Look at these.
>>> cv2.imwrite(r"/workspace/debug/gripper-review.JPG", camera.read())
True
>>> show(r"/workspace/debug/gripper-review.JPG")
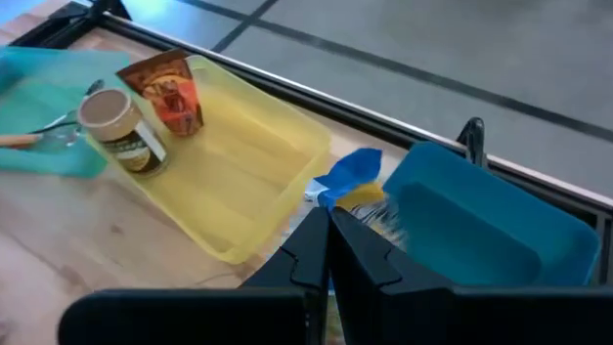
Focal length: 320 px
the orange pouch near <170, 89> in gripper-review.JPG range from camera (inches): 15.7
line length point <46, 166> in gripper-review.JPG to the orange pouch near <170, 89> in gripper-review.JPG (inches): 8.1
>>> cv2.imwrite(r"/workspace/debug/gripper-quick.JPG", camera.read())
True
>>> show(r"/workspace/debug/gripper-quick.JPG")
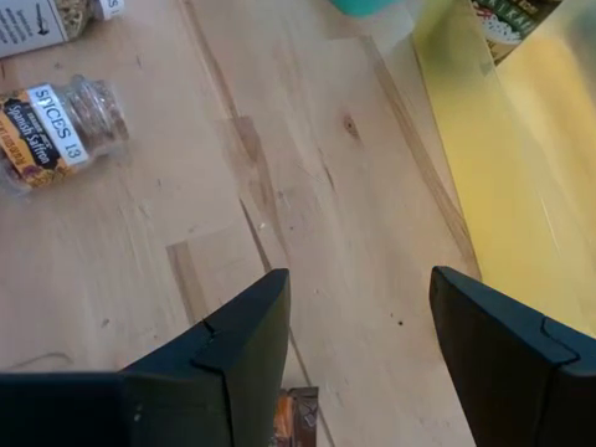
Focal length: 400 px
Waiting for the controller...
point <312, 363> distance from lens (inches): 8.2
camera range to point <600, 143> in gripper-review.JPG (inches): 56.8
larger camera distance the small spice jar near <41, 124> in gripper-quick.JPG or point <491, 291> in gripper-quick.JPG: small spice jar near <41, 124> in gripper-quick.JPG
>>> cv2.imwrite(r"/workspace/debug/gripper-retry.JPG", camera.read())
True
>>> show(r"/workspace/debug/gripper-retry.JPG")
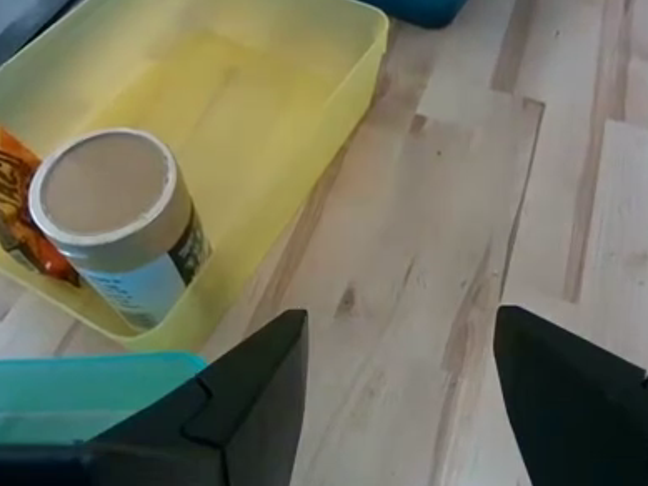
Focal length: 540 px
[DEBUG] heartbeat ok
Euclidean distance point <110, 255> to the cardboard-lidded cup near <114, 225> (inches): 0.5
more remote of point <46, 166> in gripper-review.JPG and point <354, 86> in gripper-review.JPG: point <354, 86> in gripper-review.JPG
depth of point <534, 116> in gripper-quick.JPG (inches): 12.1
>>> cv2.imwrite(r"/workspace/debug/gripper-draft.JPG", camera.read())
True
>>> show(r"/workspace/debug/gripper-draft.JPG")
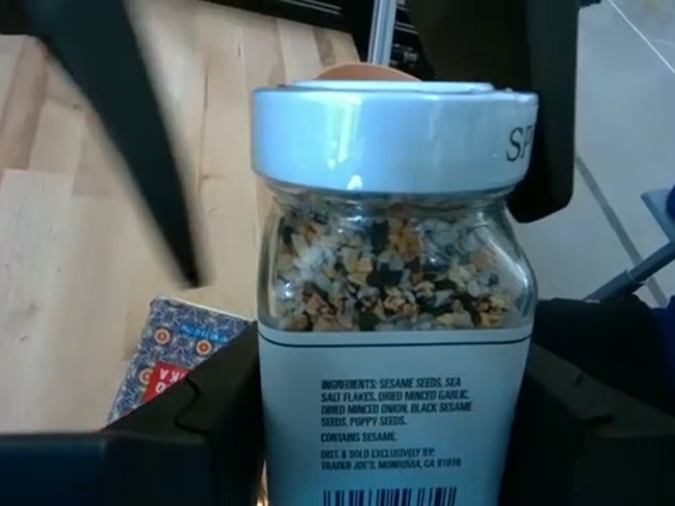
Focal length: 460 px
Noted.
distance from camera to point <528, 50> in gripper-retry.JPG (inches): 16.3
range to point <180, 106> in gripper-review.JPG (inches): 16.5
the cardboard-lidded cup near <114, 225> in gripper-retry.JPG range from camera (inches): 8.4
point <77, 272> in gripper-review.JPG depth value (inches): 14.2
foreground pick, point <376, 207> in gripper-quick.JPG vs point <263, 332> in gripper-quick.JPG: point <263, 332> in gripper-quick.JPG
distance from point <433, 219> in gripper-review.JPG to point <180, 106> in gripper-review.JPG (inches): 13.8
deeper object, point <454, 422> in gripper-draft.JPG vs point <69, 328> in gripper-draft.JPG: point <69, 328> in gripper-draft.JPG
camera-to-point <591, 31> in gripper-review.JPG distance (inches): 72.7
